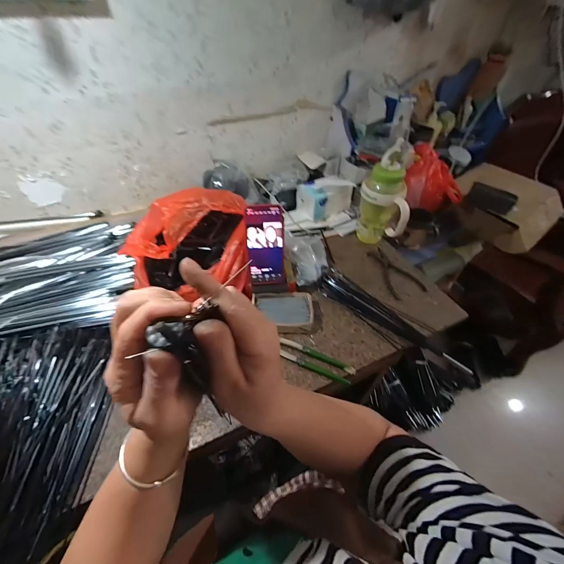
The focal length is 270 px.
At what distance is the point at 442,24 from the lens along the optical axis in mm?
850

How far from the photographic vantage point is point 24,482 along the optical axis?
14.96 inches

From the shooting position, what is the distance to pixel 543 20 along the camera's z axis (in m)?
0.871

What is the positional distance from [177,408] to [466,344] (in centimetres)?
170.2

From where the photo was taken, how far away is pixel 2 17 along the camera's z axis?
0.472m

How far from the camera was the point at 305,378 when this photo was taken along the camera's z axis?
1.695 ft

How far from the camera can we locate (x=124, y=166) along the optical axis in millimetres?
718

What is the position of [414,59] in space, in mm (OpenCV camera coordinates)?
(421, -708, 864)

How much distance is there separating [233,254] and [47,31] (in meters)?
0.524

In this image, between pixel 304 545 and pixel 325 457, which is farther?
pixel 325 457

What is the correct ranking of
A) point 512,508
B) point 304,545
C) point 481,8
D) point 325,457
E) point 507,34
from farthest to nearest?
point 507,34 → point 481,8 → point 325,457 → point 304,545 → point 512,508

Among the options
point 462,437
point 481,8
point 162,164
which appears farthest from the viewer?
point 462,437

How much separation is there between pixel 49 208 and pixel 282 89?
27.41 inches

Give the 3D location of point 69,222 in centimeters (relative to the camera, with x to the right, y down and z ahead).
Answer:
(-58.9, -16.3, 75.0)

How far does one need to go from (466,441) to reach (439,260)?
970 mm

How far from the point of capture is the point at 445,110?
3.430ft

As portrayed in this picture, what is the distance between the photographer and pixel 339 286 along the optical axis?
2.144 ft

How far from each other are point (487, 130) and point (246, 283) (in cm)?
127.9

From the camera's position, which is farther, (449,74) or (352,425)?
(449,74)

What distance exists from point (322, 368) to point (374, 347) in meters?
0.129

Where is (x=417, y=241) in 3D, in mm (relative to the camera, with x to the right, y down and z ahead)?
(419, -124, 836)

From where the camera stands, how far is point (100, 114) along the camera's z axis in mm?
620

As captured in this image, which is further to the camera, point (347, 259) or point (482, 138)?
point (482, 138)
